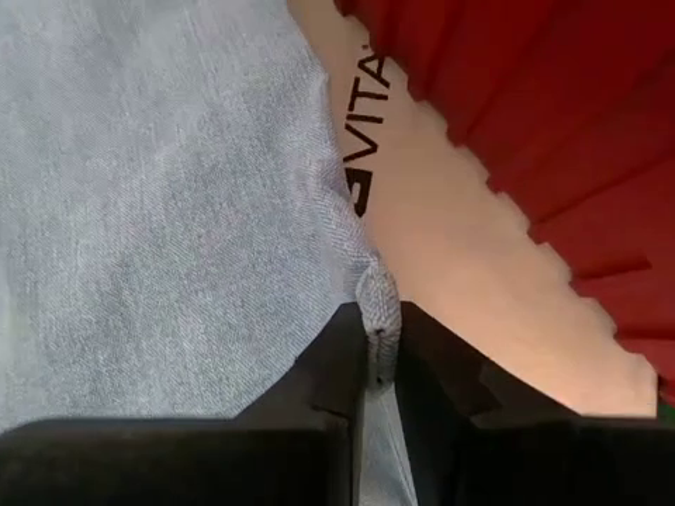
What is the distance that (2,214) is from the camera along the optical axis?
19.9 centimetres

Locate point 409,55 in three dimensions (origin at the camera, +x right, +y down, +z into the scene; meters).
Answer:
(0.036, -0.099, 0.227)

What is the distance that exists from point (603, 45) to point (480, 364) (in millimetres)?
107

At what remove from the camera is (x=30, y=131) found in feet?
0.68

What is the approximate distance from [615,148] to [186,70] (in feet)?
0.59

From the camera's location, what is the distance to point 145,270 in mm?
189

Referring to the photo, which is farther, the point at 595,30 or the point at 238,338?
the point at 238,338

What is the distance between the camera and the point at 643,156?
0.14m

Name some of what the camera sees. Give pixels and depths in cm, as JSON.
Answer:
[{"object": "white cloth tote bag", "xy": [445, 239], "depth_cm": 23.1}]

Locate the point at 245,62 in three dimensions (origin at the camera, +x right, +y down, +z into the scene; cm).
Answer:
(-4.3, -8.8, 20.9)

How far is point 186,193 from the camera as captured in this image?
19.6cm

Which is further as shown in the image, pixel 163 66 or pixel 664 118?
pixel 163 66

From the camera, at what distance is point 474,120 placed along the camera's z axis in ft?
0.69

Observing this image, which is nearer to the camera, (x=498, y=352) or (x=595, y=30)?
(x=595, y=30)

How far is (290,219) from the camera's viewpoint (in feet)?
0.62

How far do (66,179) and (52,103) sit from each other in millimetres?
40

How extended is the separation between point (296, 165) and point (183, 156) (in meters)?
0.05

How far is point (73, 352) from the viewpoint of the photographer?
180 millimetres
